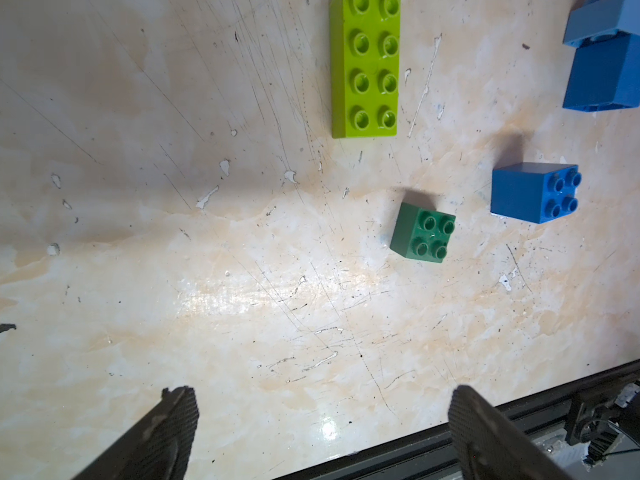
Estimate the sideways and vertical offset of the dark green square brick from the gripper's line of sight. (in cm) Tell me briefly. Approximately 6.8 cm to the right and 1.4 cm up.
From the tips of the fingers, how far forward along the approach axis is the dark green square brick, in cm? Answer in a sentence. I'd say 10.5 cm.
